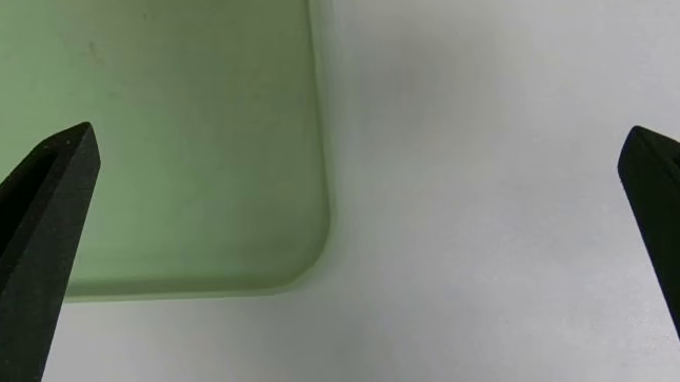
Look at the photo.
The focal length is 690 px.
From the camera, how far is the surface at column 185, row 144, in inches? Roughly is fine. About 12 in
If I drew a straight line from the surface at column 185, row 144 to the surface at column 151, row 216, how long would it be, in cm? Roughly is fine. About 4 cm
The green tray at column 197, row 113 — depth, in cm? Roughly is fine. About 30 cm
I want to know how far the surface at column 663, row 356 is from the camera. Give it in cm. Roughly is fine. About 27 cm
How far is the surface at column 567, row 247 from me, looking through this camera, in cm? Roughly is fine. About 28 cm
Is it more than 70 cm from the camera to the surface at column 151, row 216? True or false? False
